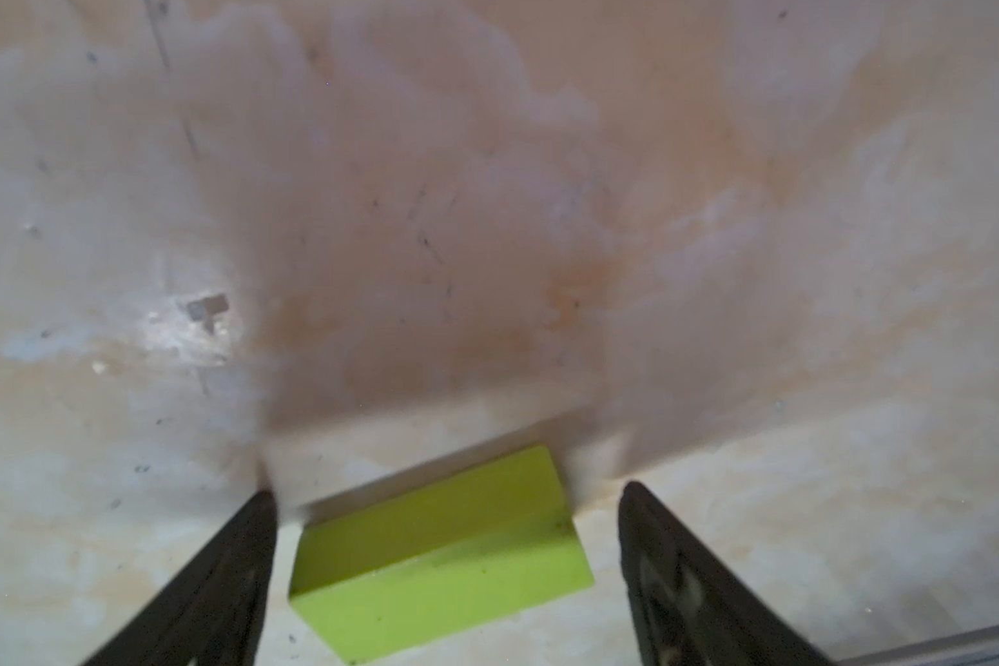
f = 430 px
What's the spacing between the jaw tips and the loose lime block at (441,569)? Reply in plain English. The fingertips are 0.8 centimeters from the loose lime block at (441,569).
